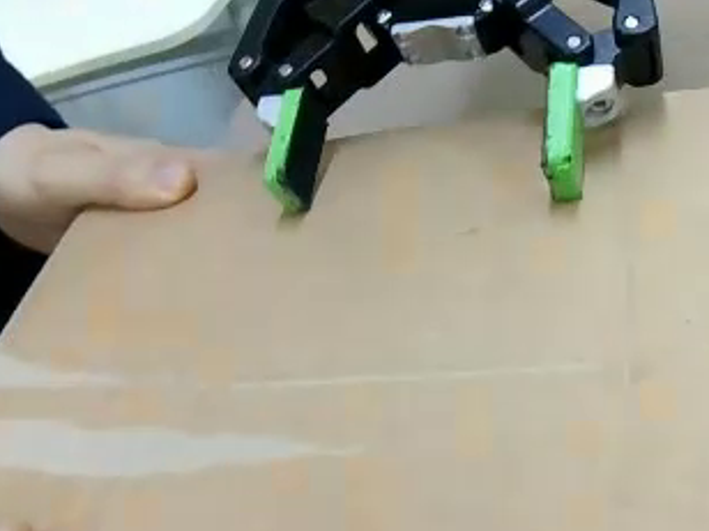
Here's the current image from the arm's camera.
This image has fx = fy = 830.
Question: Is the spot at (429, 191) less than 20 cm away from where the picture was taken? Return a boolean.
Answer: false

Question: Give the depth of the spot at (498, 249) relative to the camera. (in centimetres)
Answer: 24.3 cm

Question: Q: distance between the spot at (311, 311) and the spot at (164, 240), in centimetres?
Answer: 9.1 cm

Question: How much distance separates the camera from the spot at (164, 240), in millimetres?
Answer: 309 mm

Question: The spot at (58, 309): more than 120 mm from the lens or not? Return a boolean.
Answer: true

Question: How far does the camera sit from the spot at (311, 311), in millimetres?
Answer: 244 mm

